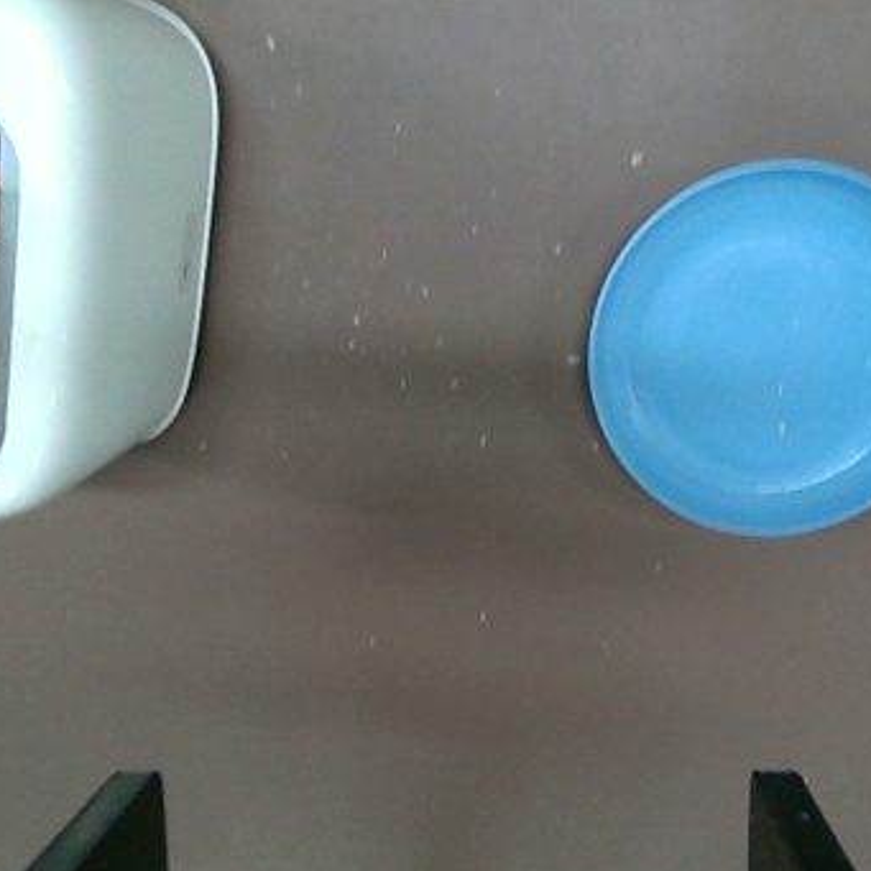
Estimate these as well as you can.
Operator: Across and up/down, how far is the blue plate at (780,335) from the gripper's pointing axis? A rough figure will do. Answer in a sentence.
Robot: Shift 0.15 m right and 0.07 m up.
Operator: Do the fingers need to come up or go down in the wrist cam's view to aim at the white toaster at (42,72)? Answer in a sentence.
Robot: Move the hand up.
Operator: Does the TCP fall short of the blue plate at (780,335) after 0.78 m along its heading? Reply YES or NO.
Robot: NO
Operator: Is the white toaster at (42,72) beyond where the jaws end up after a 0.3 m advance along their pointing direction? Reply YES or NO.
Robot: NO
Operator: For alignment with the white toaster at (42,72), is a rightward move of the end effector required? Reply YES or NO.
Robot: NO
